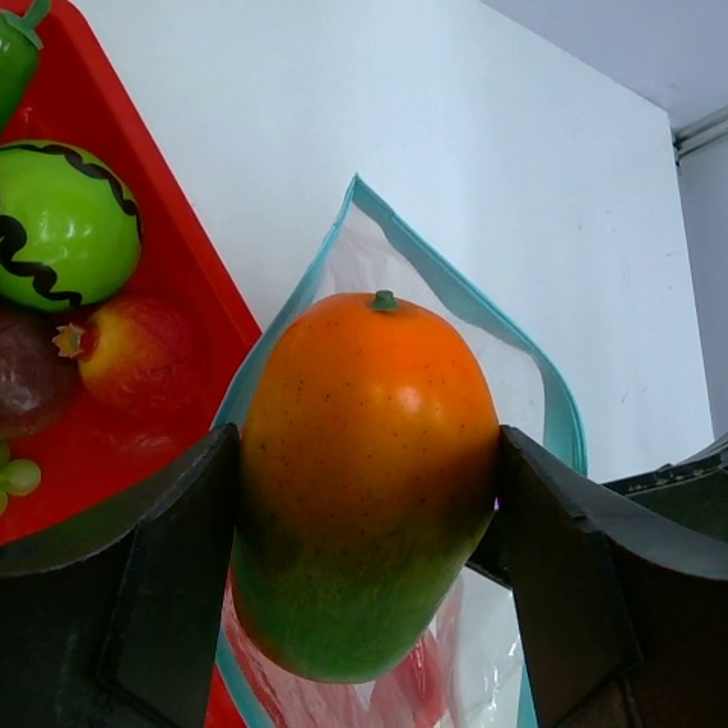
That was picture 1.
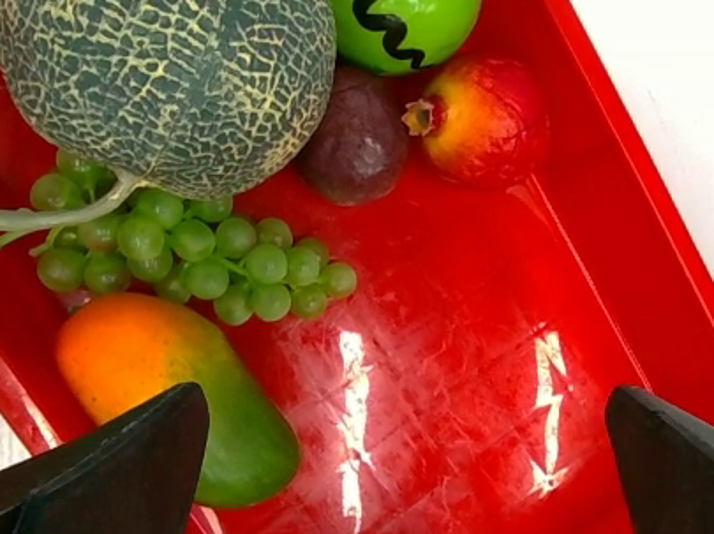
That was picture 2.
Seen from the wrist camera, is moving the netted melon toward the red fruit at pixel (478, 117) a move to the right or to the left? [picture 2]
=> right
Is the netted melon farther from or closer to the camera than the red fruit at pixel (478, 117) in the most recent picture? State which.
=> closer
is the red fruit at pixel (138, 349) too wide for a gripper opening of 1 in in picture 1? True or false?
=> true
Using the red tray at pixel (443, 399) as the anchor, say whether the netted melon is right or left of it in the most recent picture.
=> left
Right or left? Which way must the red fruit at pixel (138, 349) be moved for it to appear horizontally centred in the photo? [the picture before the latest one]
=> right
